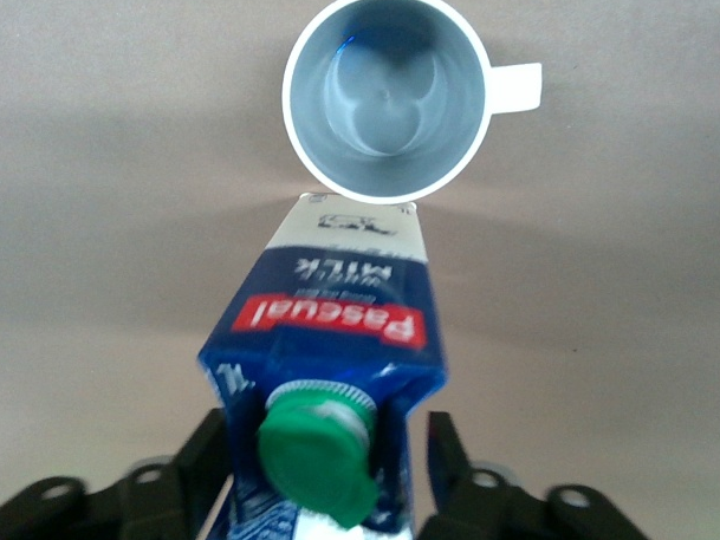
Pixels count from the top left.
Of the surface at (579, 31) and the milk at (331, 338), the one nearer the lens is the milk at (331, 338).
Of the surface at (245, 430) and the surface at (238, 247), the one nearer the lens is the surface at (245, 430).
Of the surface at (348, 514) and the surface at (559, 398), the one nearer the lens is the surface at (348, 514).
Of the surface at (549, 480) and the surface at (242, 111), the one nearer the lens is the surface at (242, 111).
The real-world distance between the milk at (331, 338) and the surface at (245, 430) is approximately 3.5 centimetres.
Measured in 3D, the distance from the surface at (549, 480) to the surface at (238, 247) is 31.5 centimetres.
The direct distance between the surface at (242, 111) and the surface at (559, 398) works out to 30.3 centimetres.
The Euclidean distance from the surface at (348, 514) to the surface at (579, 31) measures 26.5 centimetres.
